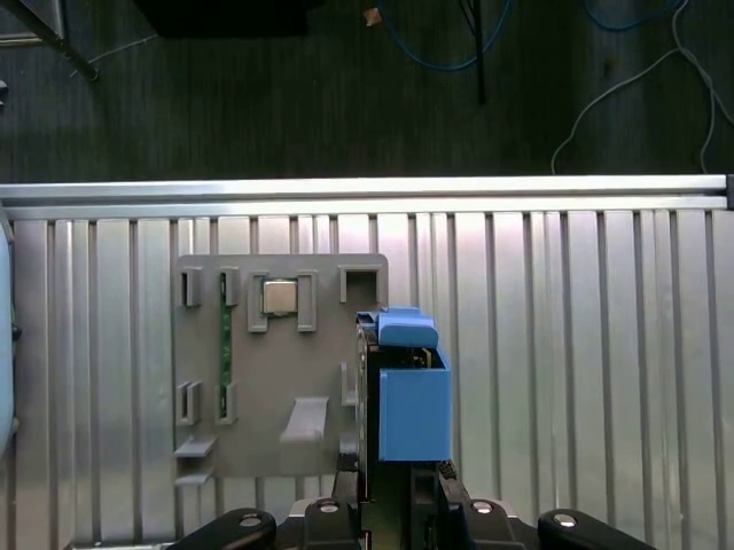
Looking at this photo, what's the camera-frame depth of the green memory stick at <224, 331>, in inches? 16.6
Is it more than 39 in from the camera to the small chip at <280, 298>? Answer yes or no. No.
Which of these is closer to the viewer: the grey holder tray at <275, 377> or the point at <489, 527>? point at <489, 527>
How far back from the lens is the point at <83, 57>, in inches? 48.8
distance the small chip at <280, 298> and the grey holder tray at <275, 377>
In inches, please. 3.1
